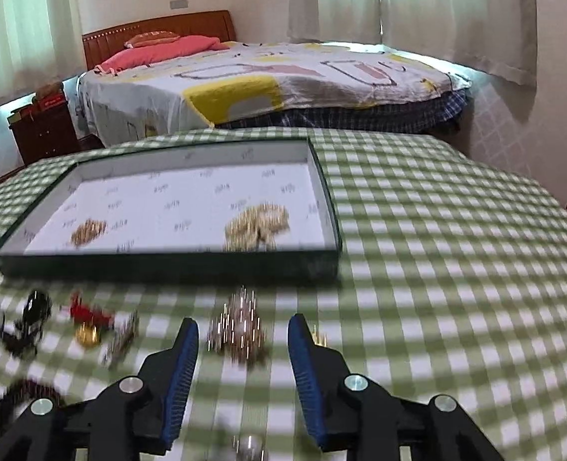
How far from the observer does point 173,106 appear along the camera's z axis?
1.797ft

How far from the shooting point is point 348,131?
55.2cm

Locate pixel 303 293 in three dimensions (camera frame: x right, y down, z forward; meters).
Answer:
(0.014, 0.044, 0.215)

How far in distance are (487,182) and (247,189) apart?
13.54 inches

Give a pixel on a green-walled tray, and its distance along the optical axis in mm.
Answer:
(171,265), 206 mm

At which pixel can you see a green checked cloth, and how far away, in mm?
(451, 307), 200 mm

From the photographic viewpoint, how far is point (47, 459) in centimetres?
3.7

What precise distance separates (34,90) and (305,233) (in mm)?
2492

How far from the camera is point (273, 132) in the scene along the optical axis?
544 mm

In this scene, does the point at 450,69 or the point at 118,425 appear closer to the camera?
the point at 118,425

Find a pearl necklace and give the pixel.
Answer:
[258, 226]

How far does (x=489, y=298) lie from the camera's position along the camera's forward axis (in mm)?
205

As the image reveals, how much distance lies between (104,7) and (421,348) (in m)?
2.86

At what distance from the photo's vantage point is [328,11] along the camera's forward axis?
1.57 m

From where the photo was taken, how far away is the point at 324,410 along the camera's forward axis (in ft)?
0.22

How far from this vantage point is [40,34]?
1375 mm

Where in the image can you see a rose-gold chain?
[87,231]

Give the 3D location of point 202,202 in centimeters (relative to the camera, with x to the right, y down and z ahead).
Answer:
(-8.4, -2.9, 31.1)

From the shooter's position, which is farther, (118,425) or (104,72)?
(104,72)

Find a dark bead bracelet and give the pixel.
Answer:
(21,399)

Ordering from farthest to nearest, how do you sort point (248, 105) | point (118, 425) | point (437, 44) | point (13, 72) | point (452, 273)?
point (13, 72) > point (437, 44) > point (248, 105) > point (452, 273) > point (118, 425)

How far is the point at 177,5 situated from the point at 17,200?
8.733 ft
